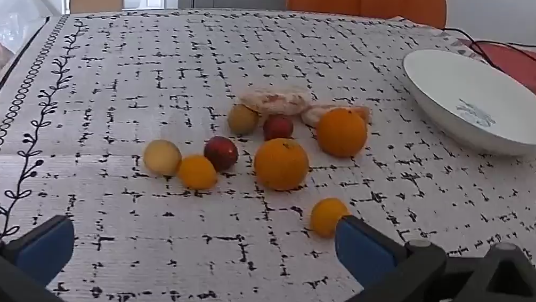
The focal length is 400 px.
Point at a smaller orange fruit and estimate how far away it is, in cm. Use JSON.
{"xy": [197, 172], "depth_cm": 25.7}
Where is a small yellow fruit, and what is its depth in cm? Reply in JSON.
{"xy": [327, 212], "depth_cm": 22.9}
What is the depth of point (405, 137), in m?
0.329
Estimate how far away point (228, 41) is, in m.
0.471
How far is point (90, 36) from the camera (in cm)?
47.6
